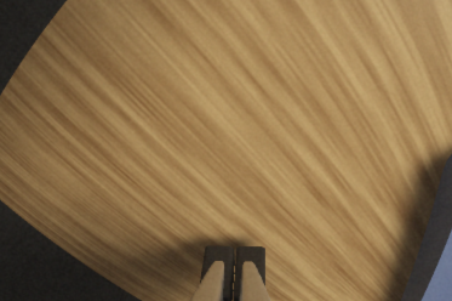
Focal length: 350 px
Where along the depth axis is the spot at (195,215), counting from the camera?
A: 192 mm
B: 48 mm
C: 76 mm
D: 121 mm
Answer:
D: 121 mm
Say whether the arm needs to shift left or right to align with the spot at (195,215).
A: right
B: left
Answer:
B: left
